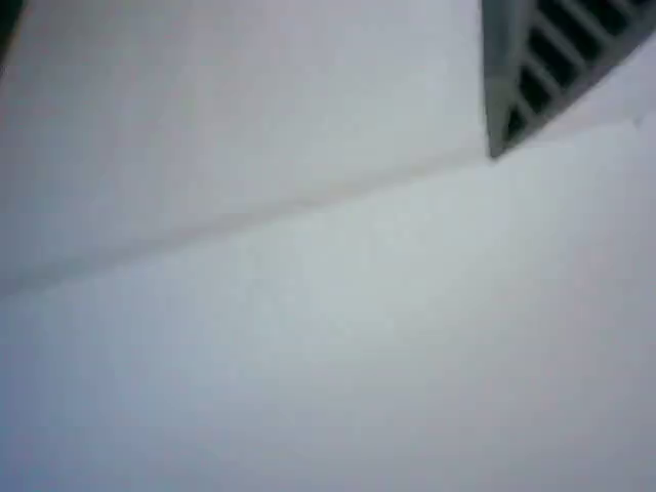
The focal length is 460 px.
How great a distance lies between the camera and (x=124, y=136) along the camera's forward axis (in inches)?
6.26

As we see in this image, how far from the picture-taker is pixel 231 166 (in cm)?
16.9

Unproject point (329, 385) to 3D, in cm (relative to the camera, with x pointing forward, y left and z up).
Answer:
(20.6, -0.6, -6.4)

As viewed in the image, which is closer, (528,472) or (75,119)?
(75,119)

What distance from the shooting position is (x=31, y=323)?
0.562 feet

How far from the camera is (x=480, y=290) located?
0.21 meters

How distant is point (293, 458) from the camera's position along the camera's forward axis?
21.4cm

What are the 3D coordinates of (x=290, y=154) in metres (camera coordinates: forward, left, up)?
(0.172, 0.010, 0.032)

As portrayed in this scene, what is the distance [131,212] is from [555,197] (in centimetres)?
17.1

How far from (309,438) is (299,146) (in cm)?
13.1

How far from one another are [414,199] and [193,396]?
0.399 feet

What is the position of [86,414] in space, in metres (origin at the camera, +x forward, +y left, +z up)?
(0.187, 0.092, -0.070)

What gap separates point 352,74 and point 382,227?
0.06m

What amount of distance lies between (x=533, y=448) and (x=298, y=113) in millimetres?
208

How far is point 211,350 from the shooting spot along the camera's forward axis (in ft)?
0.62

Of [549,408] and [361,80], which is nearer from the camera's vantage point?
[361,80]

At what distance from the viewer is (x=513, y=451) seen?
240 mm

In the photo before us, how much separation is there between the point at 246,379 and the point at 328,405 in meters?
0.04

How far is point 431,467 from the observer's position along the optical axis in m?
0.23

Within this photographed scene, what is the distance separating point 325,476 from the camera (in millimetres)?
220
